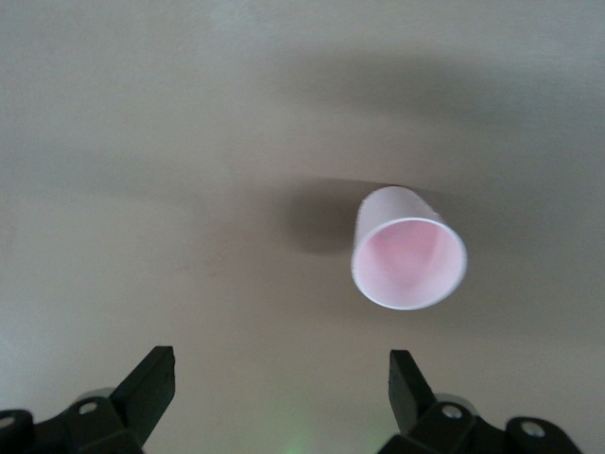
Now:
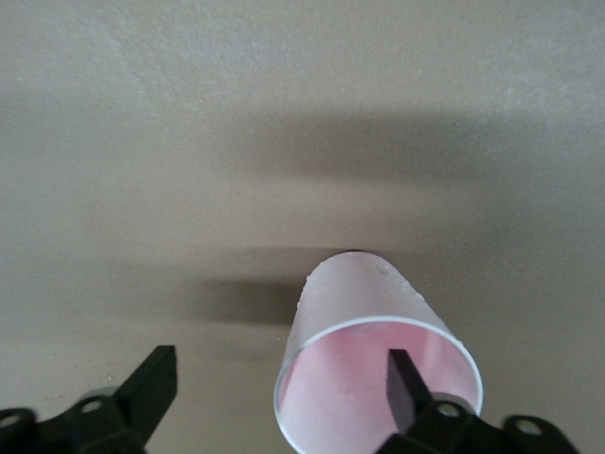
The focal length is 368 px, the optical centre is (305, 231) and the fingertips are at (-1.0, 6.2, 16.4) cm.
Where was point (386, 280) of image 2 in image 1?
[416, 203]
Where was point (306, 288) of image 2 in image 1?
[363, 206]
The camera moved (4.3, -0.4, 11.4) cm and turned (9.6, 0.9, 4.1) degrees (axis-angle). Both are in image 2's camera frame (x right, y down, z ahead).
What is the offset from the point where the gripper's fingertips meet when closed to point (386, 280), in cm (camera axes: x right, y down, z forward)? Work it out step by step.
Match in image 1: (416, 203)
Lens distortion: small
With the camera's turn undone = (416, 203) rotated by (-9.6, -0.9, -4.1) degrees = (410, 257)
Parallax in x = 410 - 386 = 24 px
Pixels from centre = 410 - 305 = 105 px
Depth = (focal length * move right - pixels from centre * move ahead) / parallax = (368 * 4.3 - 105 * 11.4) / 24 = (1582.4 - 1197) / 24 = 385.4 / 24 = 16.1 cm
Right of the camera = (x - centre x) * depth / focal length = (386 - 305) * 16.1 / 368 = 3.5 cm
Down from the camera = (y - centre y) * depth / focal length = (280 - 231) * 16.1 / 368 = 2.1 cm
From the fingertips = (right, down, depth) - fingertips = (3.5, 2.1, 16.1) - (-1.0, 6.2, 16.4) = (4.5, -4.1, -0.3) cm
Would closing now pinch that exact spot? no
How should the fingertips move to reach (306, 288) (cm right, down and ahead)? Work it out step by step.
Match in image 1: (363, 206)
Lens distortion: small
With the camera's turn undone = (363, 206) rotated by (-9.6, -0.9, -4.1) degrees = (357, 264)
Parallax in x = 357 - 306 = 51 px
Pixels from centre = 357 - 305 = 52 px
Depth = (focal length * move right - pixels from centre * move ahead) / parallax = (368 * 4.3 - 52 * 11.4) / 51 = (1582.4 - 592.8) / 51 = 989.6 / 51 = 19.4 cm
Right of the camera = (x - centre x) * depth / focal length = (306 - 305) * 19.4 / 368 = 0.1 cm
Down from the camera = (y - centre y) * depth / focal length = (288 - 231) * 19.4 / 368 = 3.0 cm
From the fingertips = (right, down, depth) - fingertips = (0.1, 3.0, 19.4) - (-1.0, 6.2, 16.4) = (1.1, -3.2, 3.0) cm
Would closing now pinch that exact spot? no
